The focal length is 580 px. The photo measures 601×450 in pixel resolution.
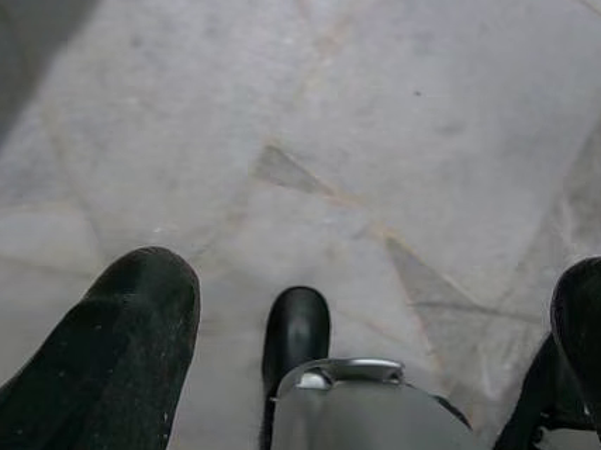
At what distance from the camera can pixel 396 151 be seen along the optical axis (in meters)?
0.643

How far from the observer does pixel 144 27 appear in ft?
2.083

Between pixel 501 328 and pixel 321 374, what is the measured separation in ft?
1.106

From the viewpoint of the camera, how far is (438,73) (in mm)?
648

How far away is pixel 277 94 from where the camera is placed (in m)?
0.639

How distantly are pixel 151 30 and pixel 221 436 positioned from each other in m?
0.447

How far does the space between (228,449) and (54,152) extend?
1.212 ft

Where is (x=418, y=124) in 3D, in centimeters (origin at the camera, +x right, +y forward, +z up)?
(13.4, 64.6, 11.4)

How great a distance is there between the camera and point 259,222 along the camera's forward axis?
2.079 ft

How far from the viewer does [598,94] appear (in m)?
0.657

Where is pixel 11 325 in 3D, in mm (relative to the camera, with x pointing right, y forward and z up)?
(-303, 624, -107)

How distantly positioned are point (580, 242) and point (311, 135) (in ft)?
1.110

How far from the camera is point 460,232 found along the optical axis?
645 mm

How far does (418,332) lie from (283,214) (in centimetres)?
20.2

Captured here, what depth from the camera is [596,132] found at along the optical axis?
656mm

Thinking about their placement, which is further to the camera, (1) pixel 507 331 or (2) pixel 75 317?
(1) pixel 507 331

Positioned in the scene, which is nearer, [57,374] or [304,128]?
[57,374]

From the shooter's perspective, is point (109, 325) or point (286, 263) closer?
point (109, 325)

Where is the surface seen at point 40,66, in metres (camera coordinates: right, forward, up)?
(-0.274, 0.630, 0.167)

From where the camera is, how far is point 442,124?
0.647 meters

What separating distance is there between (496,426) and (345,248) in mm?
271
